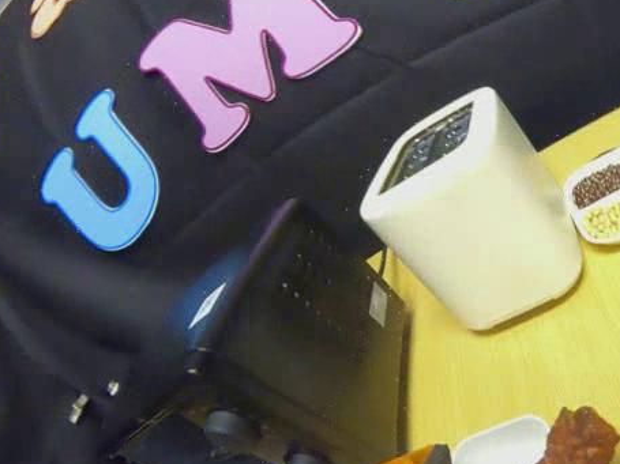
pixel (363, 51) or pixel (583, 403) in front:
pixel (583, 403)
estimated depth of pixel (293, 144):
77 cm
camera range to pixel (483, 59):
63 cm
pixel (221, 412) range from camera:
25 cm
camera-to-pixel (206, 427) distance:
25 cm
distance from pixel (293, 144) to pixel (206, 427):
61 cm
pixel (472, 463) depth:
21 cm
